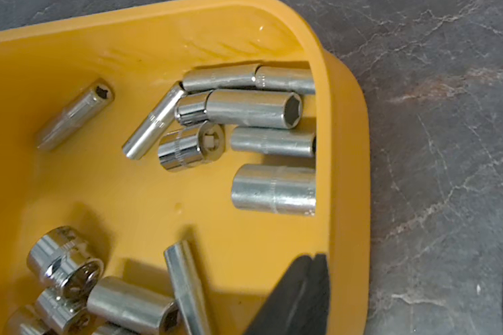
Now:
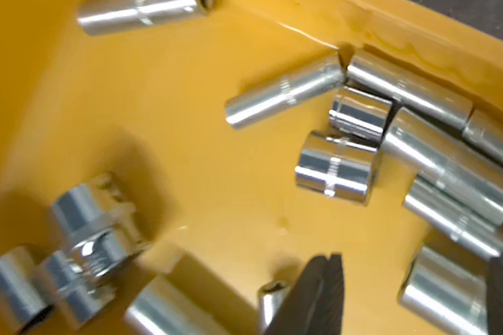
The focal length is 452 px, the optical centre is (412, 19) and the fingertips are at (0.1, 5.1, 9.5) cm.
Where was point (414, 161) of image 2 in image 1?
[228, 116]
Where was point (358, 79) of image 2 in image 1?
[190, 88]
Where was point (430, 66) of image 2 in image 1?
[228, 57]
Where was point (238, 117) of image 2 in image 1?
[132, 151]
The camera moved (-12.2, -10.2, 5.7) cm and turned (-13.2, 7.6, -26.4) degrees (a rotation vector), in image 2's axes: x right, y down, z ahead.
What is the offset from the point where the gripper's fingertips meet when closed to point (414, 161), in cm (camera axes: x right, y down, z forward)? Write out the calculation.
Match in image 1: (228, 116)
Lens distortion: small
Corrected for the turn = (228, 116) rotated by (13.2, -7.6, 26.4) degrees = (154, -95)
Disparity in x = 154 - 414 = -260 px
Pixels from centre = 154 - 412 = -258 px
Depth = (focal length * move right - pixels from centre * move ahead) / disparity = (452 * (-12.2) - (-258) * 5.7) / (-260) = (-5514.4 - (-1470.6)) / (-260) = -4043.8 / (-260) = 15.6 cm
Right of the camera ≈ 0.0 cm
Down from the camera ≈ 4.6 cm
Offset = (right, down, depth) - fingertips = (0.0, 4.6, 15.6) - (0.1, 5.1, 9.5) = (-0.1, -0.5, 6.1) cm
If I closed now, would that point be between the fingertips? no
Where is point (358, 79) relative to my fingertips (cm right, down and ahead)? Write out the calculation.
Match in image 1: (190, 88)
Lens distortion: small
Corrected for the turn = (190, 88) rotated by (13.2, -7.6, 26.4) degrees = (123, -143)
Disparity in x = 123 - 358 = -235 px
Pixels from centre = 123 - 412 = -289 px
Depth = (focal length * move right - pixels from centre * move ahead) / disparity = (452 * (-12.2) - (-289) * 5.7) / (-235) = (-5514.4 - (-1647.3)) / (-235) = -3867.1 / (-235) = 16.5 cm
Right of the camera ≈ -2.0 cm
Down from the camera ≈ 2.0 cm
Offset = (right, down, depth) - fingertips = (-2.0, 2.0, 16.5) - (0.1, 5.1, 9.5) = (-2.1, -3.1, 7.0) cm
If I closed now, would that point be between the fingertips? no
